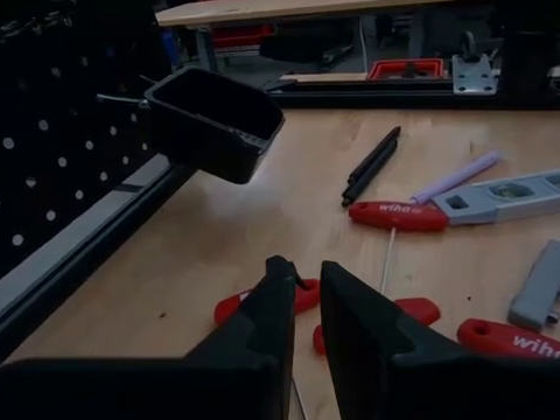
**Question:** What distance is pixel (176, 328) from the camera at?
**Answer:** 26.3 cm, roughly.

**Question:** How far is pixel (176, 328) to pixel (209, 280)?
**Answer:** About 4.8 cm, straight-line.

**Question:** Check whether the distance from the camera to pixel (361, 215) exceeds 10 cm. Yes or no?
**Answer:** yes

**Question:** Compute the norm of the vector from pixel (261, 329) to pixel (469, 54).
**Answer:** 68.4 cm

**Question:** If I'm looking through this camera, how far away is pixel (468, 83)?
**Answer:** Approximately 52.6 cm.

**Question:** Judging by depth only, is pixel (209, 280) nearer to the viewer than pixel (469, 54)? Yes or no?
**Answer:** yes

